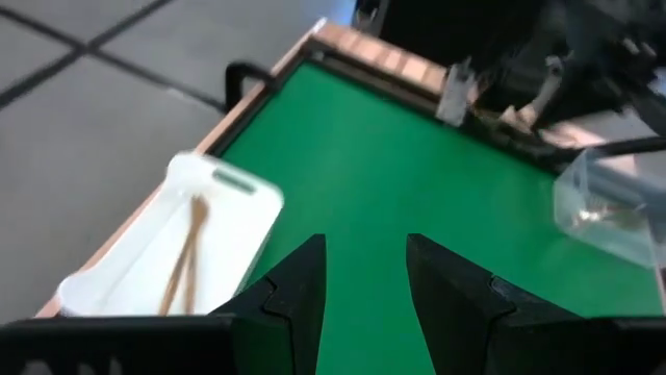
For the slim copper utensil located at (200, 206), what's the left/right correction for the gripper? Tell me briefly.
Answer:
From here, 0.184 m to the left.
Quick one: depth of the slim copper utensil located at (200, 206)? Tell me briefly.
Answer:
I'd estimate 0.427 m.
